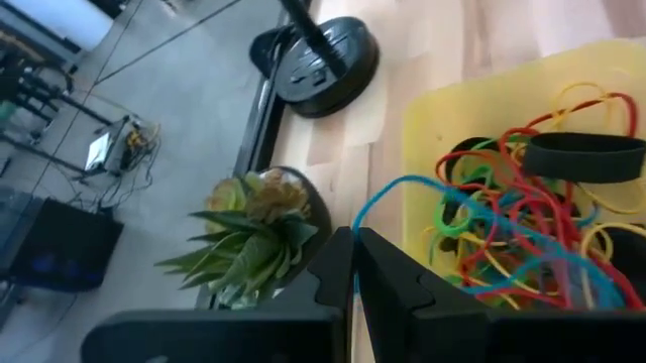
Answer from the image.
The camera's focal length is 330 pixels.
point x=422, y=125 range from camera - 231 millimetres
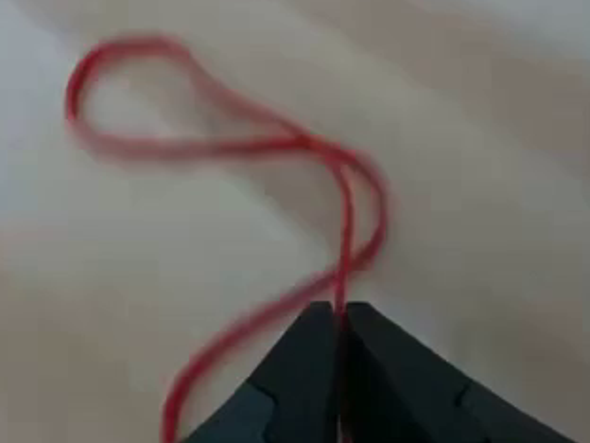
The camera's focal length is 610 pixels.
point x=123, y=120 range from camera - 132 millimetres
